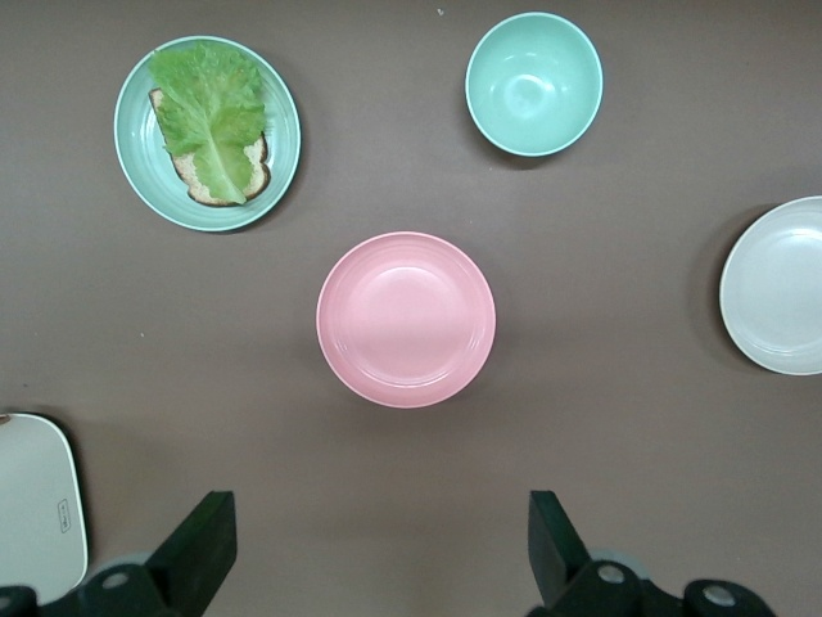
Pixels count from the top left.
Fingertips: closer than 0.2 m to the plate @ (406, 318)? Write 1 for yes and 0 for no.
0
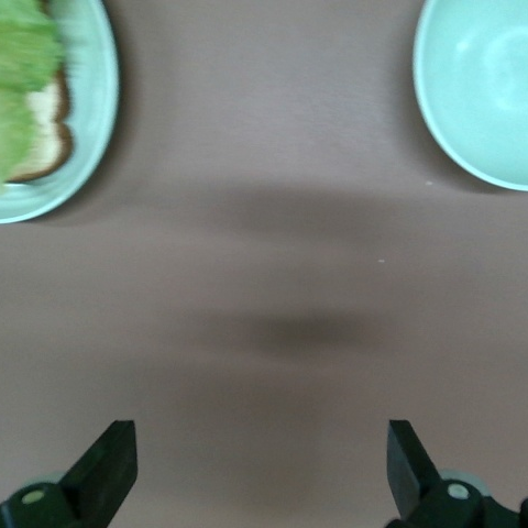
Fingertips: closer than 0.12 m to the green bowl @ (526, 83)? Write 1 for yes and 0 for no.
0
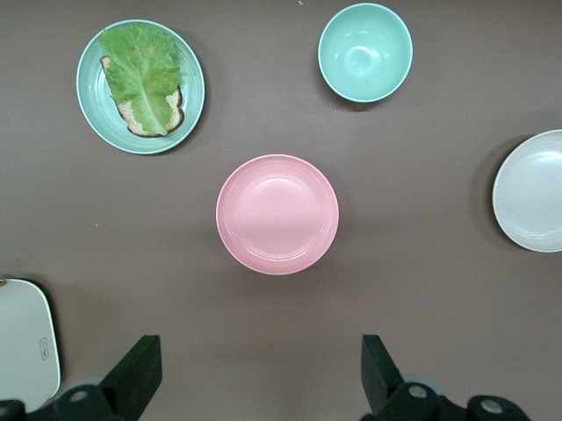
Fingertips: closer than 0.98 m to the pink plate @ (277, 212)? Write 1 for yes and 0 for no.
1
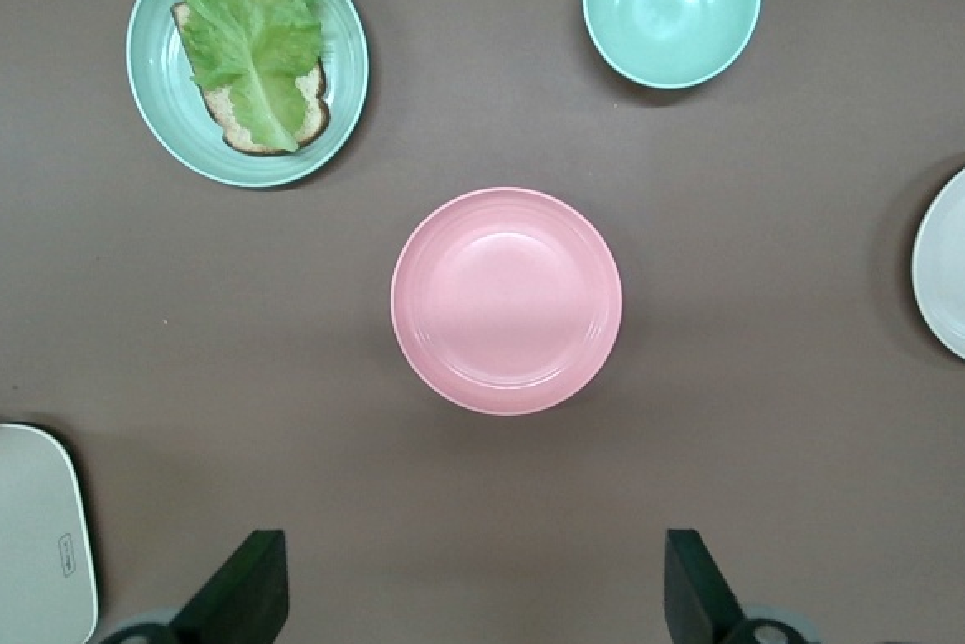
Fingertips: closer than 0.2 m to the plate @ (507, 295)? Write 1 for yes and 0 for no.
0
